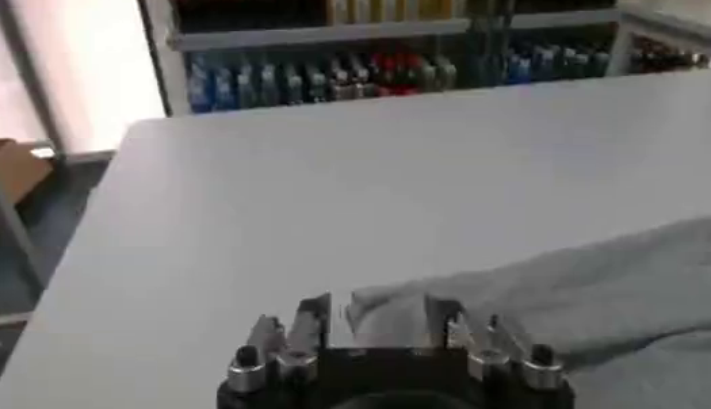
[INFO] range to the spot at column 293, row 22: 1.275 m
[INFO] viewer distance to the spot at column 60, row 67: 1.743 m
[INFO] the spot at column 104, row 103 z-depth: 1.845 m
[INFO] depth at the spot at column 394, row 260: 0.348 m
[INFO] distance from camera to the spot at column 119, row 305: 0.313 m
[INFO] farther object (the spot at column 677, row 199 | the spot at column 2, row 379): the spot at column 677, row 199
